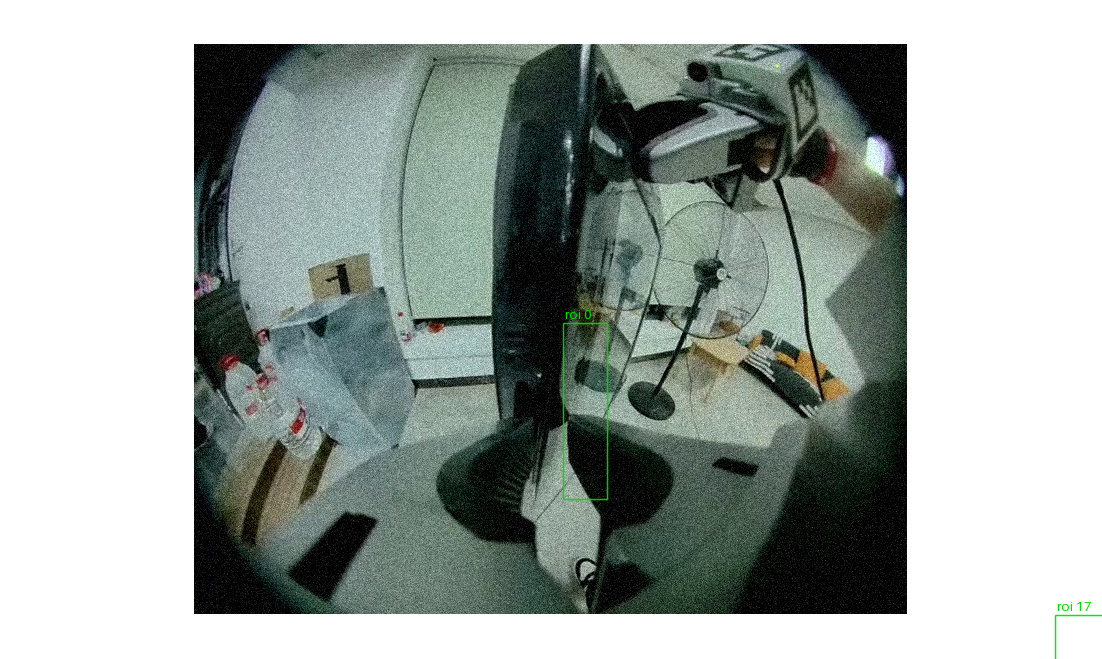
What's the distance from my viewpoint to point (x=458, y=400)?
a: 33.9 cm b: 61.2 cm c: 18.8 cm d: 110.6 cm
d: 110.6 cm
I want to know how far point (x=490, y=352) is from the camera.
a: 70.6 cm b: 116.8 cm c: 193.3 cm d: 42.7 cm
b: 116.8 cm
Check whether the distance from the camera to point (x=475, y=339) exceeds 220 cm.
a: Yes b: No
b: No
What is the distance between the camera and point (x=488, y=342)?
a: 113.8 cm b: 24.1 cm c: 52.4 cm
a: 113.8 cm
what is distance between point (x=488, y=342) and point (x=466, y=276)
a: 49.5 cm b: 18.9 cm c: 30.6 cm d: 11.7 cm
a: 49.5 cm
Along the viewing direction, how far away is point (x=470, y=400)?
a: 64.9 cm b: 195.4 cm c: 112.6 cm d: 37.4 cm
c: 112.6 cm
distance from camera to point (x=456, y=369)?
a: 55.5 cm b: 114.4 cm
b: 114.4 cm
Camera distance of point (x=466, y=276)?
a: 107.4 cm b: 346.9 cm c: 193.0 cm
a: 107.4 cm
